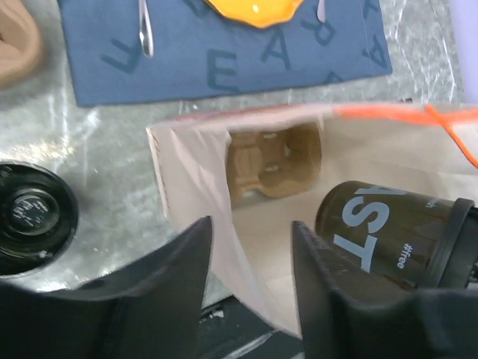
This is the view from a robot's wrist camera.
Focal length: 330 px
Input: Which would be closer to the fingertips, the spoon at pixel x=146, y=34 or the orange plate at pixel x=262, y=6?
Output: The spoon
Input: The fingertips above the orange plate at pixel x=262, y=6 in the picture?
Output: No
